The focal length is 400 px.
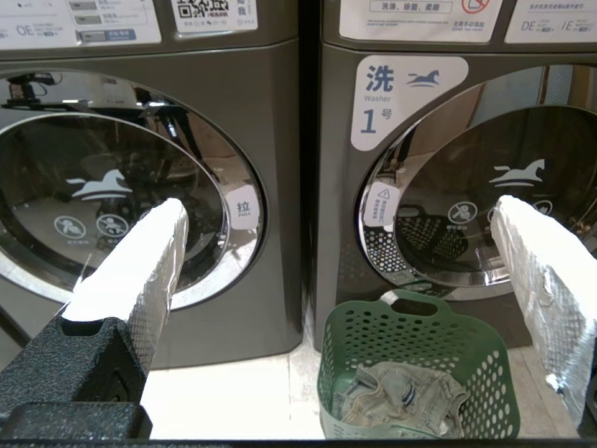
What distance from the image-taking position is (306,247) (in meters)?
0.92

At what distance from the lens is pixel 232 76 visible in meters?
0.55

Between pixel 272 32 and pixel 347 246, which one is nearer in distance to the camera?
pixel 272 32

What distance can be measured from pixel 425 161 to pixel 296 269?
383mm

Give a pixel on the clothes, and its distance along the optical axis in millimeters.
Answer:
[400, 399], 959 millimeters

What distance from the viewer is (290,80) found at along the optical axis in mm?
583

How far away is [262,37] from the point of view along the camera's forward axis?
0.52 meters

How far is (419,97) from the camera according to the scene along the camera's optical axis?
560 millimetres

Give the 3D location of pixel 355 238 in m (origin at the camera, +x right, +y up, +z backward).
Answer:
(0.106, -0.026, -0.773)

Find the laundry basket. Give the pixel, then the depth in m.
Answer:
(415, 339), 0.950 m

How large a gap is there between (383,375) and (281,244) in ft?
1.46

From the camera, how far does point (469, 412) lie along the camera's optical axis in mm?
925

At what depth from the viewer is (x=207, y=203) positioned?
28.38 inches

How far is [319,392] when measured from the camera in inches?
32.76

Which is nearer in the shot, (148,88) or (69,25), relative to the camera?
(69,25)

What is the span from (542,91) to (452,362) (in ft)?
2.19

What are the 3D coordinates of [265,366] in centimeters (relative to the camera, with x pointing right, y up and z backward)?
(-9.4, -39.0, -111.9)

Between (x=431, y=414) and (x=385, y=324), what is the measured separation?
260 millimetres

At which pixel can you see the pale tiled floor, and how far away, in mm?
[232, 399], 1056 mm

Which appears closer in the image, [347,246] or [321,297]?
[347,246]
